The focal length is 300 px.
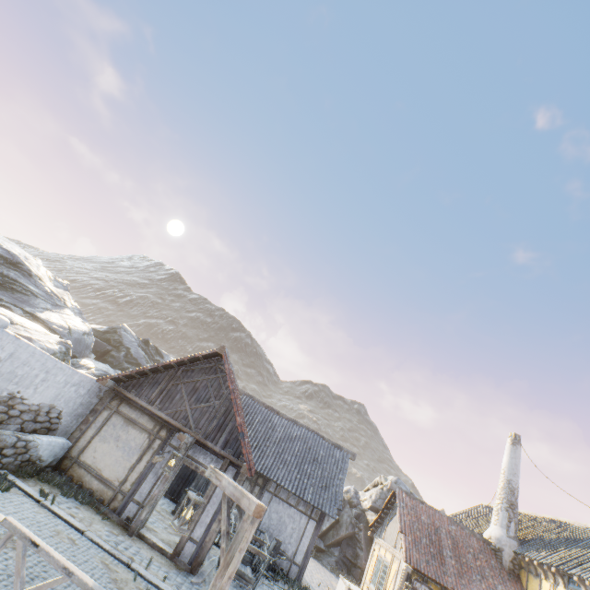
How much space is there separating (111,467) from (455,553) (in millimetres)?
16846

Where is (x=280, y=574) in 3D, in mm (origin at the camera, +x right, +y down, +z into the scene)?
(-585, 11463, 12086)

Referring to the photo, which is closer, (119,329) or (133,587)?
(133,587)

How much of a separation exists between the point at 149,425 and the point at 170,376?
1728 mm

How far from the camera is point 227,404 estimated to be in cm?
1070

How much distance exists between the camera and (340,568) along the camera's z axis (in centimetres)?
1964

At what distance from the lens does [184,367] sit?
36.7 feet

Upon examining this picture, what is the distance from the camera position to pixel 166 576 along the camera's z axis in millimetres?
7586

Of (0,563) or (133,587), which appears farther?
(133,587)

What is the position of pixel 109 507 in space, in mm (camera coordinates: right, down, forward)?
(-5795, 6629, 9203)

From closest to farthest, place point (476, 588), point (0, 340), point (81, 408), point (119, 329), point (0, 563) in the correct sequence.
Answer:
point (0, 563)
point (0, 340)
point (81, 408)
point (476, 588)
point (119, 329)

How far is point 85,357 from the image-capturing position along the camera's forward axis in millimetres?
21484

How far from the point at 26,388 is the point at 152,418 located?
12.3 feet

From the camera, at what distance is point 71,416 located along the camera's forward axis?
32.9ft

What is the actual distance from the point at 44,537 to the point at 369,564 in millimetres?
16912

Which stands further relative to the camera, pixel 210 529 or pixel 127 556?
pixel 210 529

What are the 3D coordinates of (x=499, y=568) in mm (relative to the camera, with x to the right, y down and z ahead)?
(10480, 14029, 15141)

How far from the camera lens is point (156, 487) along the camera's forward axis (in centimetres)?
957

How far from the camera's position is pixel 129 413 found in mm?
10500

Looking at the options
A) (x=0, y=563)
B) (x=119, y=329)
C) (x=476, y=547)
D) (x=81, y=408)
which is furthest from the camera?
(x=119, y=329)

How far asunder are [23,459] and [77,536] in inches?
117

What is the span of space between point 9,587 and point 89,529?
333 centimetres

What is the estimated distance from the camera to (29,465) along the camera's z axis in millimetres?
8695
